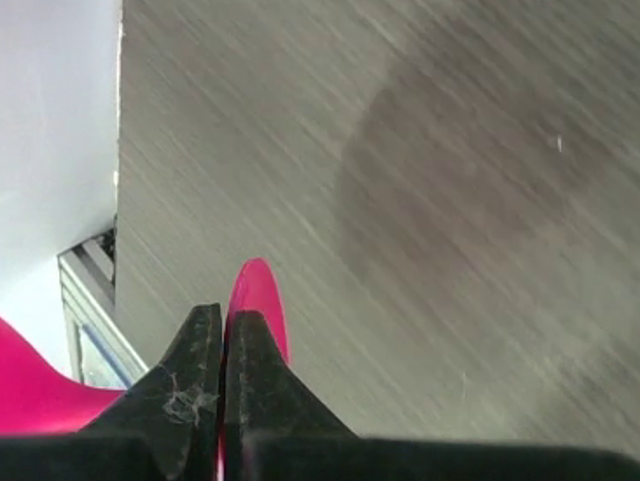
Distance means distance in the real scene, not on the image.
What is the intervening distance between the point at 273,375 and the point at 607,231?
7.4 cm

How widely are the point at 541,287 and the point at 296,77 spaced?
8.2 cm

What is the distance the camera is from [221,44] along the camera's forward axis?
20.3 cm

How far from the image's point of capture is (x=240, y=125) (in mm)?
218

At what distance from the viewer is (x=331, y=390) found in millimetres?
265

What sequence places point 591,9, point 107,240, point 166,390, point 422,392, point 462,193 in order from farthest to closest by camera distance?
point 107,240
point 422,392
point 462,193
point 591,9
point 166,390

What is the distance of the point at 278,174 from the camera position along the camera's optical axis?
215 mm

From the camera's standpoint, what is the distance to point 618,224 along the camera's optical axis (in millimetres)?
137

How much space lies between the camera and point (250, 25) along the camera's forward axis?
18.8 cm

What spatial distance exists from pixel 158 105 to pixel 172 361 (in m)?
0.164

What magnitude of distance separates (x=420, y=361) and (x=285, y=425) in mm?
129

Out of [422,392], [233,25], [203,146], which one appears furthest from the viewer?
[203,146]

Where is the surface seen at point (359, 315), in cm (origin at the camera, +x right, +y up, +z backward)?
(1.2, -2.4, -22.2)

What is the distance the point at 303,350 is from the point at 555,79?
0.525ft

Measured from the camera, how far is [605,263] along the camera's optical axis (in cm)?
14.4

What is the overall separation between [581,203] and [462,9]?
4.4 centimetres

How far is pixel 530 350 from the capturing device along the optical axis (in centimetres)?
17.2

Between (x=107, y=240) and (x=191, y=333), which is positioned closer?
(x=191, y=333)

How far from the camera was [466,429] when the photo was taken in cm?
21.0

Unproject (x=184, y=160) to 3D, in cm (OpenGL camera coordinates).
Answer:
(-5.2, 3.1, -25.9)

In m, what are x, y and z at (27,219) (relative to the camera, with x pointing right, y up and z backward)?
(-0.188, 0.014, -0.421)

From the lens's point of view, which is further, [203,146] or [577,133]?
[203,146]

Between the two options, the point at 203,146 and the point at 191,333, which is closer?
the point at 191,333
